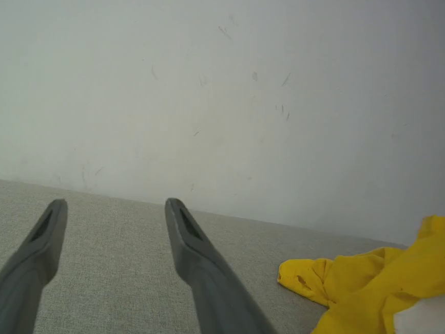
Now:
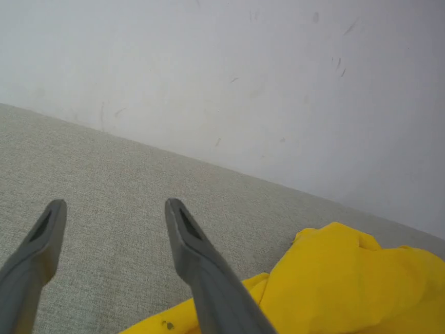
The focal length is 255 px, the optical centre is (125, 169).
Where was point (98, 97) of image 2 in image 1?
[79, 160]
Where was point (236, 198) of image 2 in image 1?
[215, 243]
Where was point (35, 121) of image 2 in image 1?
[22, 192]
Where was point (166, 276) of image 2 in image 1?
[159, 332]
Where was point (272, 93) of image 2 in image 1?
[232, 140]
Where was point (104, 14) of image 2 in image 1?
[77, 91]
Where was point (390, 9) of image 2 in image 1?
[315, 61]
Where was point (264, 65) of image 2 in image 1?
[220, 118]
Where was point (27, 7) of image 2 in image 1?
[7, 91]
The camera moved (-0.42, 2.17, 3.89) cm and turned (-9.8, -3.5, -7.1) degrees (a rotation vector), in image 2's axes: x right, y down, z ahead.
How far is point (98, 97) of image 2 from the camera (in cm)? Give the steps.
Match in image 1: (79, 160)
Lens distortion: small
With the camera's turn undone = (79, 160) rotated by (9.8, 3.5, 7.1) degrees = (98, 111)
Disparity in y = 111 - 97 = 14 px
Pixels from centre = 111 - 169 = -58 px
Depth = (focal length * move down - pixels from centre * move ahead) / disparity = (255 * 2.17 - (-58) * 3.89) / 14 = (553.35 - (-225.62)) / 14 = 778.97 / 14 = 55.6 cm
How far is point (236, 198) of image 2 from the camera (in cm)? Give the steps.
Match in image 1: (215, 243)
Lens distortion: small
With the camera's turn undone = (215, 243) rotated by (9.8, 3.5, 7.1) degrees = (222, 210)
Disparity in x = 222 - 236 = -14 px
Pixels from centre = 222 - 125 = 97 px
Depth = (focal length * move right - pixels from centre * move ahead) / disparity = (255 * (-0.42) - 97 * 3.89) / (-14) = (-107.1 - 377.33) / (-14) = -484.43 / (-14) = 34.6 cm
